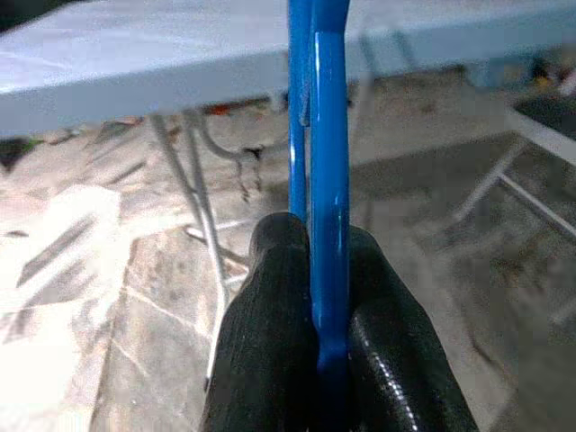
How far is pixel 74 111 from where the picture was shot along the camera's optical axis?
1.106 feet

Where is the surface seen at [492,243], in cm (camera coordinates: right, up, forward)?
(59.2, -8.5, 108.1)

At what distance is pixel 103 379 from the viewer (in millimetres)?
883

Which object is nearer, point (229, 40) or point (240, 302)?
point (240, 302)

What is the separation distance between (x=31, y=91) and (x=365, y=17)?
12.73 inches

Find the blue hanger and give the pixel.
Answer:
[330,135]

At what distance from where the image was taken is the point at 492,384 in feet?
2.60

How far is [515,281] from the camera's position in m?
0.97

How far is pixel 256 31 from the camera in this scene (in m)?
0.40

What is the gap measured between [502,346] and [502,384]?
88 millimetres

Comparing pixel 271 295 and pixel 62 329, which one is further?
pixel 62 329

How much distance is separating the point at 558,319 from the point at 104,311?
117.8 centimetres

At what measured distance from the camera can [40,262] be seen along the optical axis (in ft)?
3.97

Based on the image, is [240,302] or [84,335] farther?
[84,335]

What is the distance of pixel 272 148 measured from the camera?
87.3 centimetres

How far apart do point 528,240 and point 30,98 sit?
1207 mm

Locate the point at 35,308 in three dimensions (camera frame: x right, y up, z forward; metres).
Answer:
(-0.754, -0.275, 1.067)

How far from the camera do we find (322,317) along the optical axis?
0.201 feet
